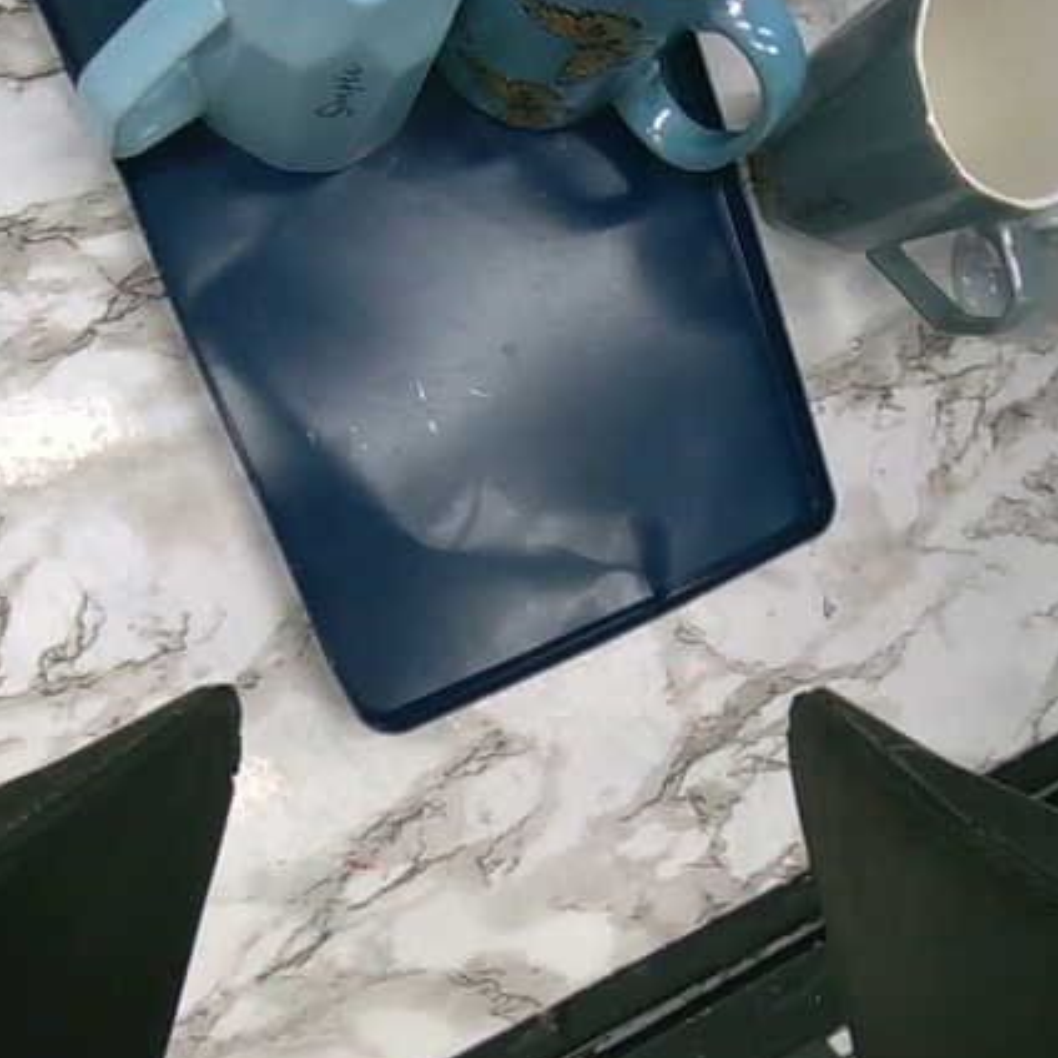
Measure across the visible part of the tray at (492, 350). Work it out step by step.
True size: about 21.5 cm
Opposite edges: (242, 453), (755, 230)
Size in pixels = sqrt((755 - 242)^2 + (453 - 230)^2) = 559 px
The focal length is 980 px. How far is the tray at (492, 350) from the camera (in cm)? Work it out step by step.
Distance from the camera = focal length * true size / size in pixels = 980 * 21.5 / 559 = 37.7 cm
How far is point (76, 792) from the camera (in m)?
0.101
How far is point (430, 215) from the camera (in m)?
0.348
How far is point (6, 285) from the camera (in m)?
0.305
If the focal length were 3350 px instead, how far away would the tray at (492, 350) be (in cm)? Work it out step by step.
Distance from the camera = focal length * true size / size in pixels = 3350 * 21.5 / 559 = 128.8 cm
